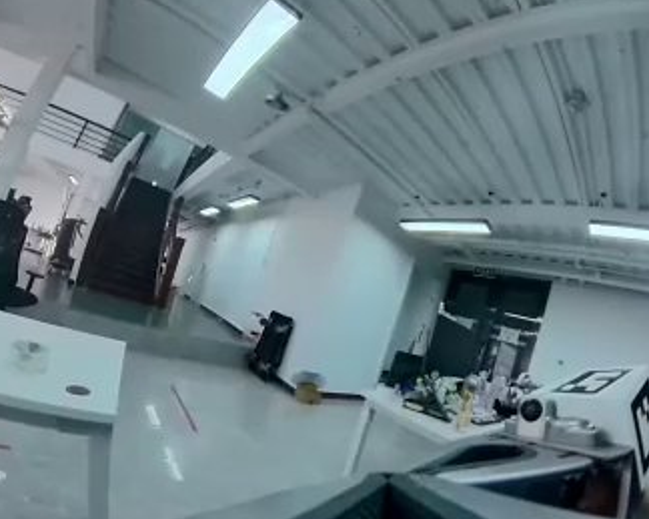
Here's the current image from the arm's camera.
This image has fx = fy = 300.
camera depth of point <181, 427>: 2090 mm
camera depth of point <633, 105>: 1247 mm
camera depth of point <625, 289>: 2822 mm
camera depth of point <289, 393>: 3542 mm
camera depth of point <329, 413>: 3199 mm
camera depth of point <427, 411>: 1327 mm
